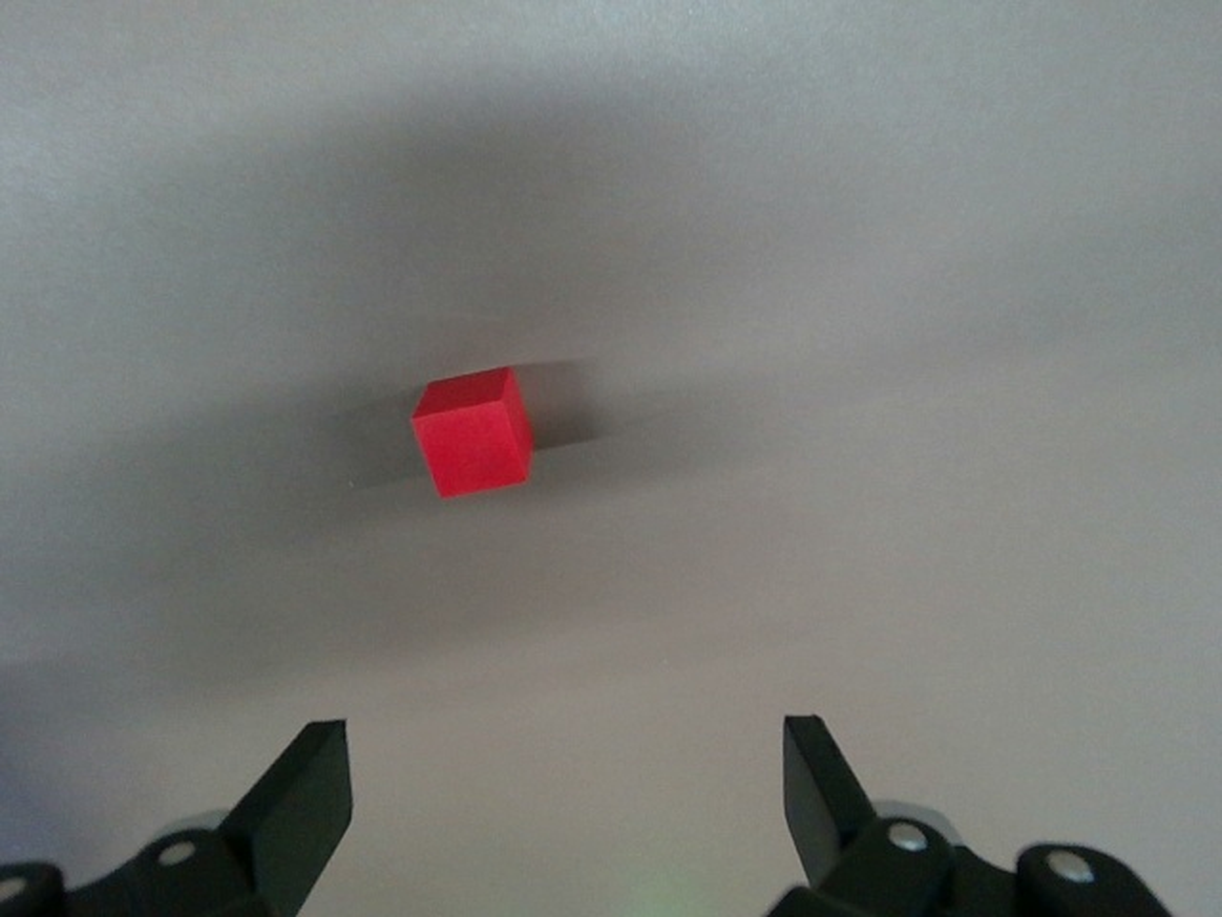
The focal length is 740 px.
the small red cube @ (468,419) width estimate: 4.1 cm
